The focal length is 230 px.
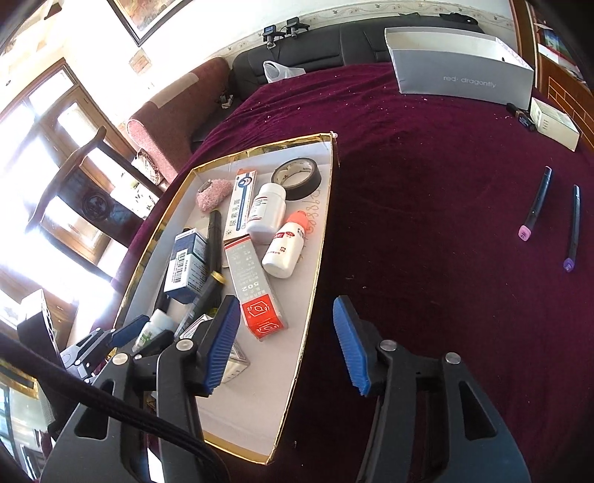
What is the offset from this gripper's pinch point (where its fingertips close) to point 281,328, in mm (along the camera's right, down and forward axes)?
(-4, 30, 43)

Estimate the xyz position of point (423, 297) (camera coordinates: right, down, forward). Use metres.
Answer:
(0.107, 0.041, 0.152)

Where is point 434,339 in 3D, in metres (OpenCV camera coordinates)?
(0.109, 0.069, 0.131)

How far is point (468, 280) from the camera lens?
140 mm

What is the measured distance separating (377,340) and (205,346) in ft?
0.224

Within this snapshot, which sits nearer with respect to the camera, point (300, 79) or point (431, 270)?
point (431, 270)

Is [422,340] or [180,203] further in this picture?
[180,203]

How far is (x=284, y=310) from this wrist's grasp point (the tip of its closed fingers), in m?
0.064

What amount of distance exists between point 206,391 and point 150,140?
1.410 meters

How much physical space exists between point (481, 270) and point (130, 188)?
7.945ft

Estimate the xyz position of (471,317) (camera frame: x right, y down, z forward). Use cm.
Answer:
(14.1, 5.5, 12.4)

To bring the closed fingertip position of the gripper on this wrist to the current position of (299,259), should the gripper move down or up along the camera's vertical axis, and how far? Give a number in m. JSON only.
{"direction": "up", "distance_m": 0.023}

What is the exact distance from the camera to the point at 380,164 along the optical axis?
0.244 metres

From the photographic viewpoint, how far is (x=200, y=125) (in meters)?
1.312

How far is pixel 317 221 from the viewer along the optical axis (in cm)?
22.9

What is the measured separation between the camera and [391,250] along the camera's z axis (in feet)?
0.603

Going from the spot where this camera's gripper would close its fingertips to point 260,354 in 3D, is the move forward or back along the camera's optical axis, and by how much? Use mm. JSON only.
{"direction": "forward", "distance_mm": 45}

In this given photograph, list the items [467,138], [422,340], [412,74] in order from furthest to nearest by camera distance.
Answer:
[412,74] → [467,138] → [422,340]

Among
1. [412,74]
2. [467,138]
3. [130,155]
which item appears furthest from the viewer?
[130,155]

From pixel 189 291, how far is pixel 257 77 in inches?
61.87

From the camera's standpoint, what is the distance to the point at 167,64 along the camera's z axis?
1.447 meters

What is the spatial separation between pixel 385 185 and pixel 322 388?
0.203 m

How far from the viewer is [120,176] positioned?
2.298m

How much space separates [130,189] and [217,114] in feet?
3.866

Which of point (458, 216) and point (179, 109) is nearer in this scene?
point (458, 216)

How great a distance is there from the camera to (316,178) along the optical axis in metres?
0.250

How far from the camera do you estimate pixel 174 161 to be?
4.055ft
